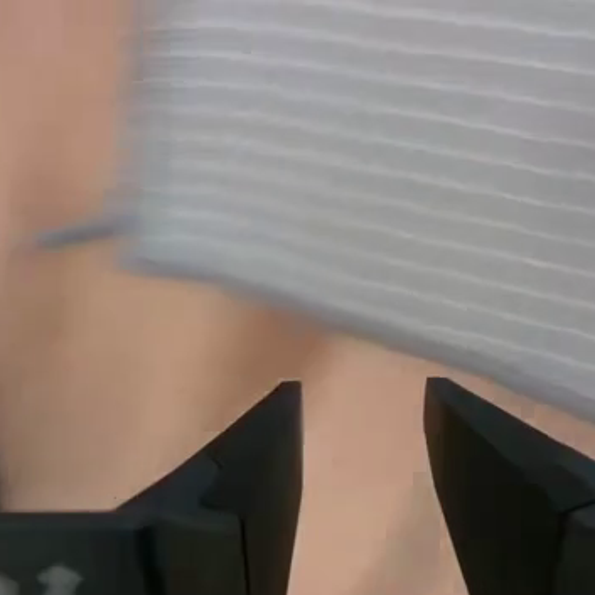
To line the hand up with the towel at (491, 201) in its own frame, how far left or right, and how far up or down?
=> The in-plane displacement from the gripper axis to the towel at (491, 201) amounts to 37mm to the right and 33mm up.
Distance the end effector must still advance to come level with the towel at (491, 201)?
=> Estimated 48mm.
